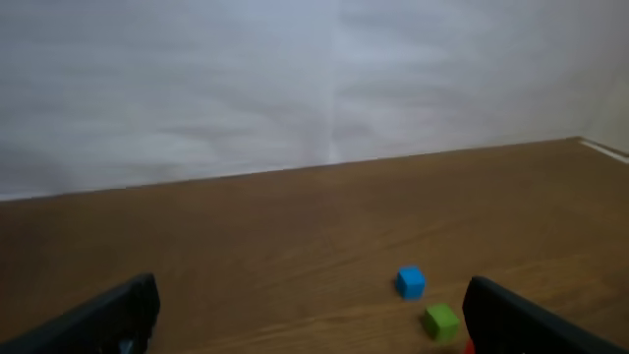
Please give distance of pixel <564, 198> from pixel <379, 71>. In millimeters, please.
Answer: Roughly 450 millimeters in a straight line.
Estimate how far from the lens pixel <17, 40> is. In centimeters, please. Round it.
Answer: About 48 centimeters.
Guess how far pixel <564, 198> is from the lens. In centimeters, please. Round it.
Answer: Around 63 centimeters.
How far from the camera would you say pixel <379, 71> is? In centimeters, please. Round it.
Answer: Its depth is about 67 centimeters.
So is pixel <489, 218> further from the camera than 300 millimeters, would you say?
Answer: yes
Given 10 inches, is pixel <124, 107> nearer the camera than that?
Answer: no
